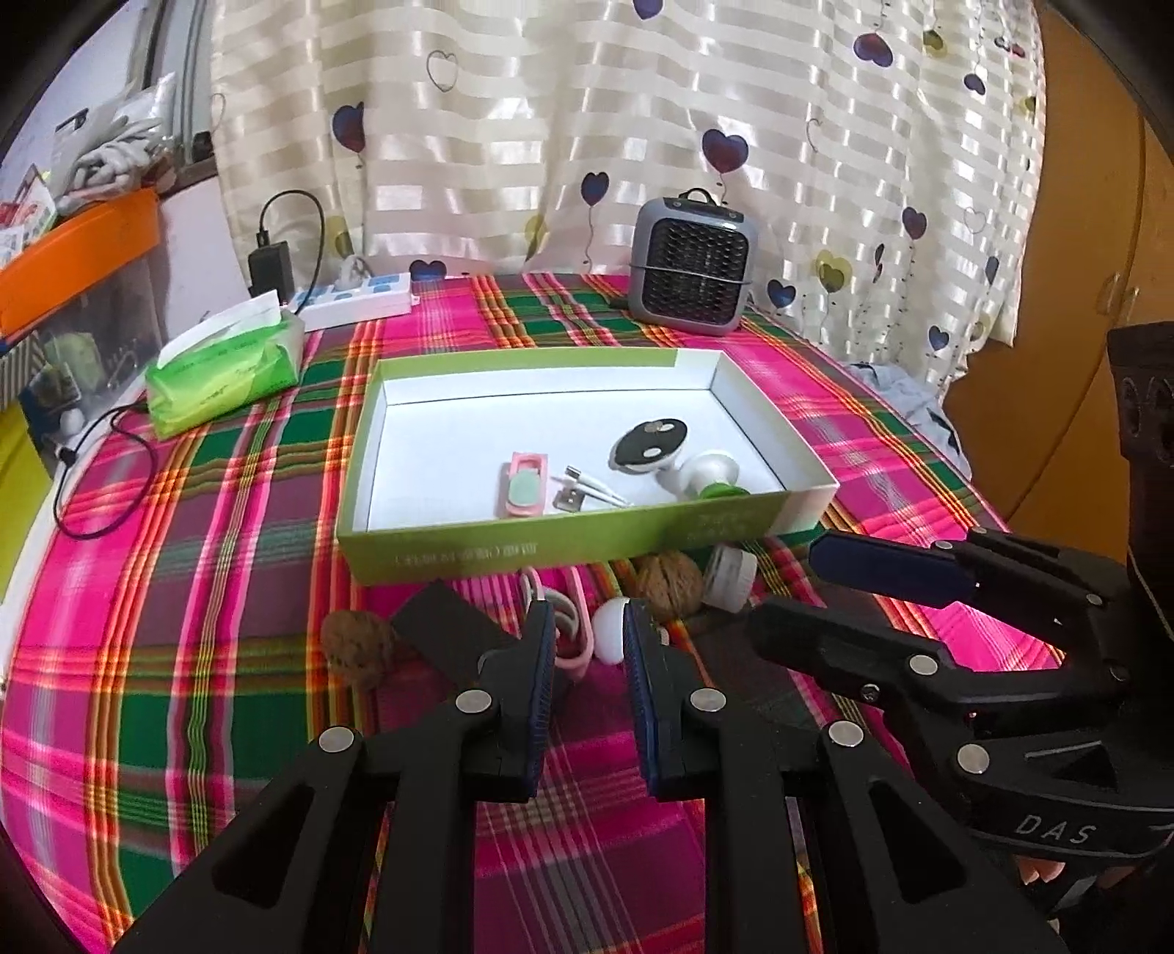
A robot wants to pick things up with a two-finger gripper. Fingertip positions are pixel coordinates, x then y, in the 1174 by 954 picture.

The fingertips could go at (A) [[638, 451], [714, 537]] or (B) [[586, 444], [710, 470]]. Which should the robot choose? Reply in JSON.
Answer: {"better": "B", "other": "blocked"}

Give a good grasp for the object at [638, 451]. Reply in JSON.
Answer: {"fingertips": [[599, 446], [697, 467]]}

